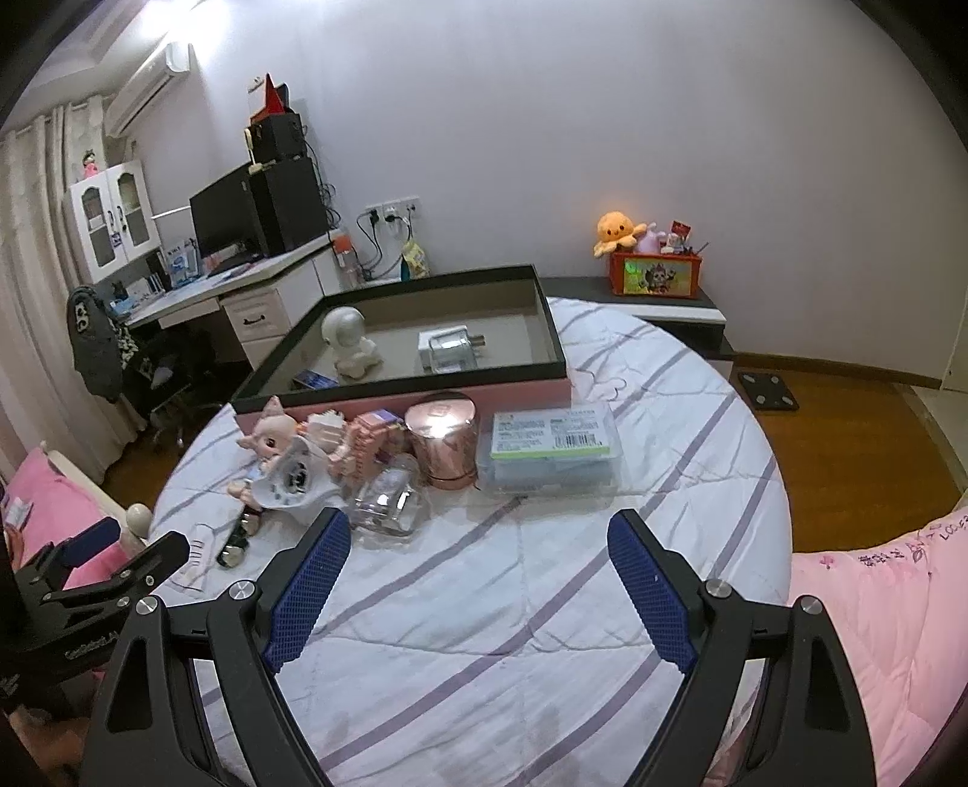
Turn the picture a full 360 degrees. Is the rose-gold cup now to the right or left of the orange plush octopus?
left
Exchanging the orange plush octopus with the rose-gold cup, does the orange plush octopus travel toward the image's left or right side?
left
If the photo is trimmed a little at a time from the bottom, which of the rose-gold cup or the orange plush octopus gets cut off first?
the rose-gold cup
Would it be incorrect to say the rose-gold cup sits farther from the lens than the orange plush octopus?
yes
